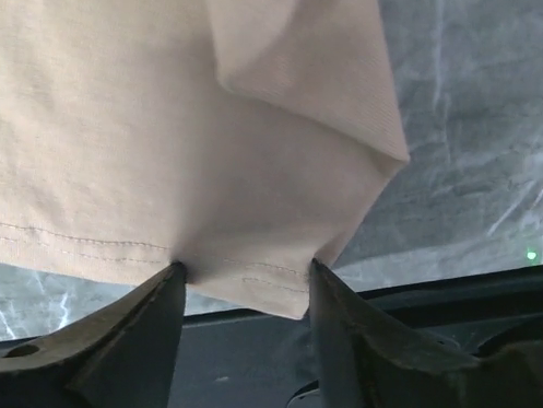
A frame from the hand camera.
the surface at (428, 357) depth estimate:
7 centimeters
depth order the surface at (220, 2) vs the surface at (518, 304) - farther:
the surface at (518, 304)
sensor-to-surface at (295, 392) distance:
23 centimeters
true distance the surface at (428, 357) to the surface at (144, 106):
8 centimeters
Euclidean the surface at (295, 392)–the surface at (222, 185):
16 centimeters
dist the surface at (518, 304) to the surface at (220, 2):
16 centimeters
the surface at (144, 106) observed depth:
10 centimeters
